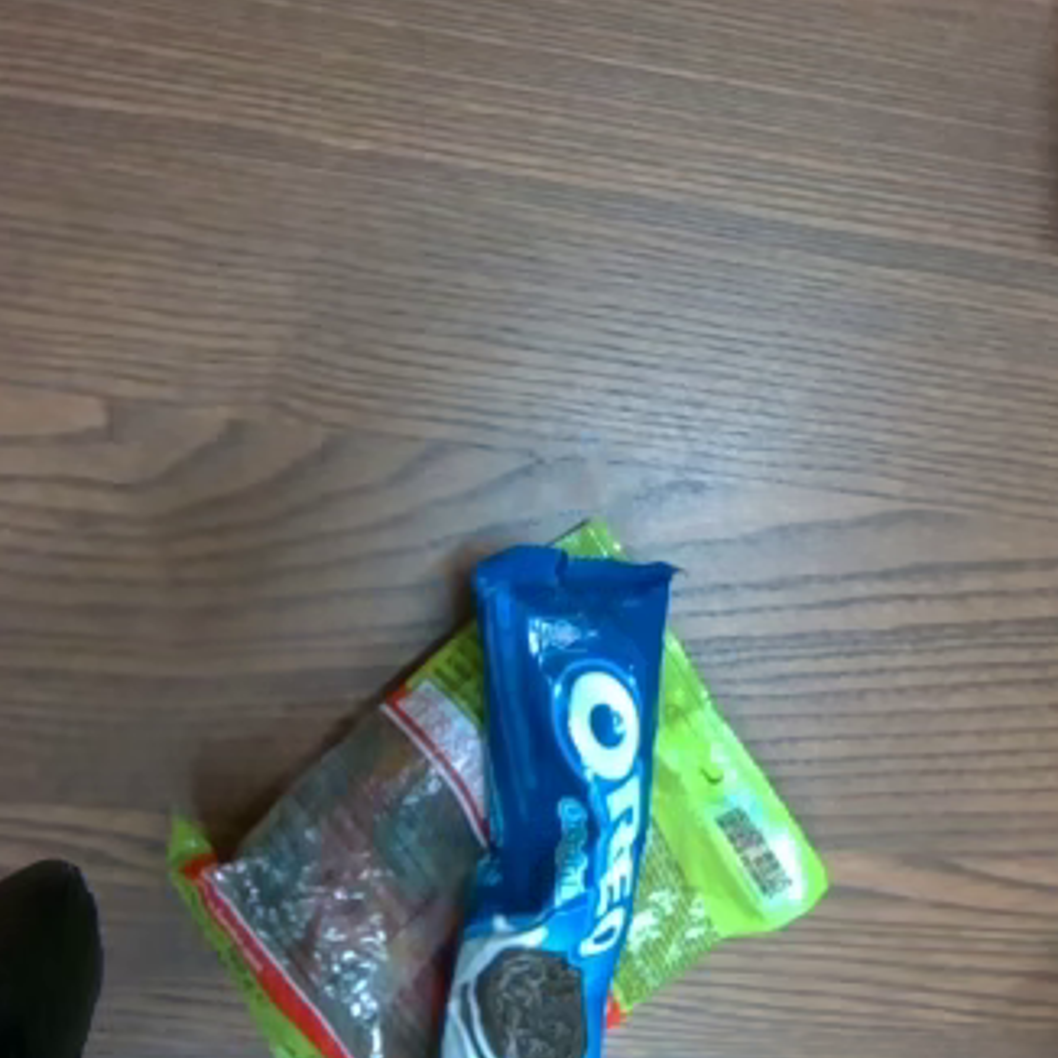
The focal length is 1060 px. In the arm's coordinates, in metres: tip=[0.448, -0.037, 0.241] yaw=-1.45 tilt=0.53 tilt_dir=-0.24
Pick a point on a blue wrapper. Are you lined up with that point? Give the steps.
Blue wrapper: at (572, 611)
Spot straight below the gripper: (489, 698)
Offset right in the picture: about 0.021 m
Offset up in the picture: about 0.024 m
Picture right, in the arm's axes = (cos(yaw), sin(yaw)) = (cos(-1.45), sin(-1.45)) = (0.121, -0.993)
Picture up, in the arm's axes = (-sin(yaw), cos(yaw)) = (0.993, 0.121)
Move = offset right * picture right + offset up * picture up = 0.021 * (0.121, -0.993) + 0.024 * (0.993, 0.121) = (0.026, -0.018) m
Target = tip + move = (0.448, -0.037) + (0.026, -0.018) = (0.474, -0.055) m
Length of the move = sqrt(0.026^2 + (-0.018)^2) = 0.032 m
Lined up (within 0.02 m)? 0.032 >= 0.02, so no
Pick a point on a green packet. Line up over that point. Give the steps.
Green packet: at (326, 916)
Spot straight below the gripper: (489, 698)
Offset right in the picture: about -0.044 m
Offset up in the picture: about -0.062 m
Picture right, in the arm's axes = (cos(yaw), sin(yaw)) = (cos(-1.45), sin(-1.45)) = (0.121, -0.993)
Picture up, in the arm's axes = (-sin(yaw), cos(yaw)) = (0.993, 0.121)
Move = offset right * picture right + offset up * picture up = -0.044 * (0.121, -0.993) + (-0.062) * (0.993, 0.121) = (-0.067, 0.036) m
Target = tip + move = (0.448, -0.037) + (-0.067, 0.036) = (0.381, -0.001) m
Length of the move = sqrt((-0.067)^2 + 0.036^2) = 0.076 m
Lined up to begin with (within 0.02 m)? 0.076 >= 0.02, so no
